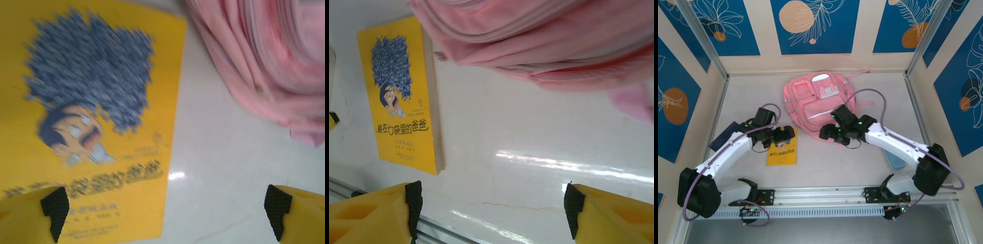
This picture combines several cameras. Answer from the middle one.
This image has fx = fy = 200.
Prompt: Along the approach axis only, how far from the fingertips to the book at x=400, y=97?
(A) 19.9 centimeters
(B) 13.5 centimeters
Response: A

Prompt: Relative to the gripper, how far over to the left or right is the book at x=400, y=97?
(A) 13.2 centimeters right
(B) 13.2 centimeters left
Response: B

